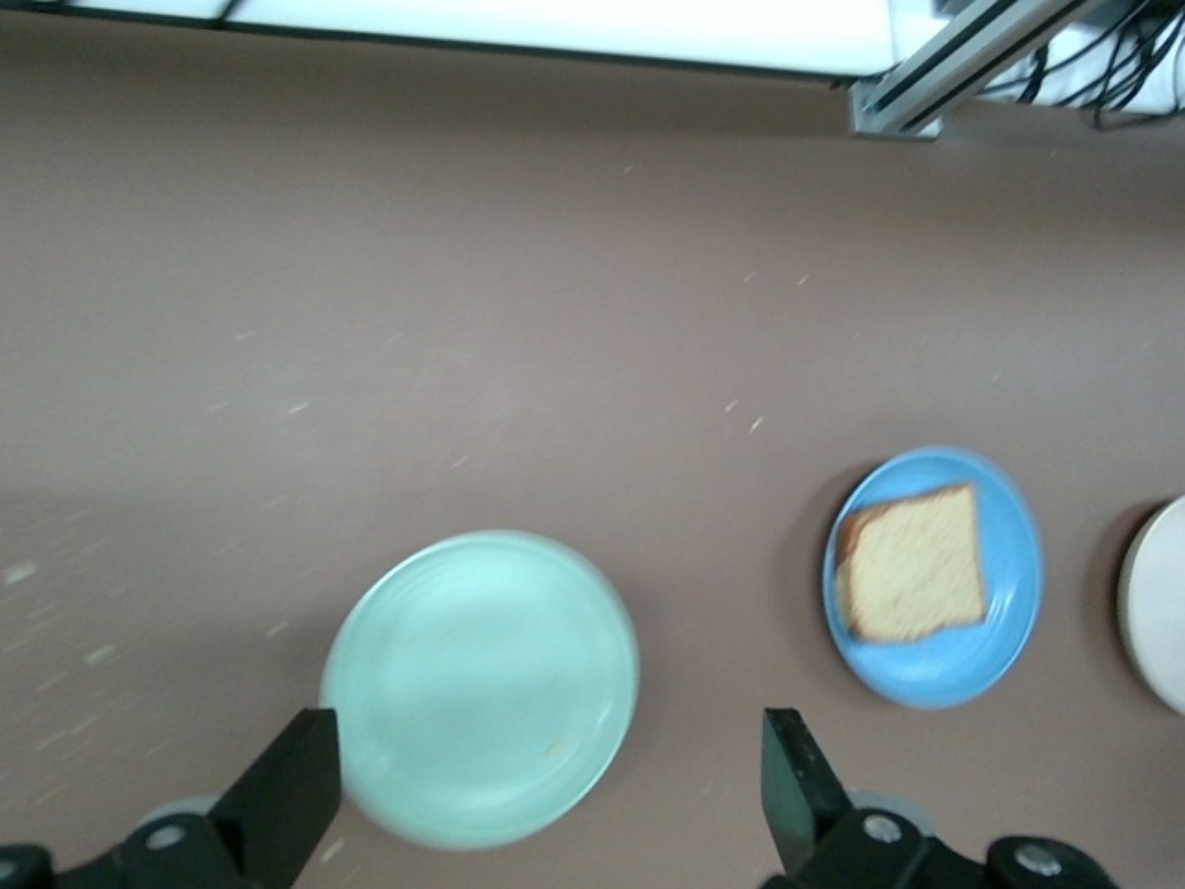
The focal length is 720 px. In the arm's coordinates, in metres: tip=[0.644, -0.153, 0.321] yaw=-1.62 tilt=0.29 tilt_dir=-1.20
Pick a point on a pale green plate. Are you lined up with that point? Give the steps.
Pale green plate: pixel (478, 684)
Going straight down, the gripper lands at: (457, 561)
Error right in the picture: about 0.012 m
Error up in the picture: about -0.085 m
Picture right, in the arm's axes = (cos(yaw), sin(yaw)) = (cos(-1.62), sin(-1.62)) = (-0.049, -0.999)
Picture up, in the arm's axes = (-sin(yaw), cos(yaw)) = (0.999, -0.049)
Move = error right * picture right + error up * picture up = 0.012 * (-0.049, -0.999) + (-0.085) * (0.999, -0.049) = (-0.086, -0.008) m
Target = tip + move = (0.644, -0.153) + (-0.086, -0.008) = (0.558, -0.161) m
Length of the move = sqrt((-0.086)^2 + (-0.008)^2) = 0.086 m
Lined up (within 0.02 m)? 0.086 >= 0.02, so no
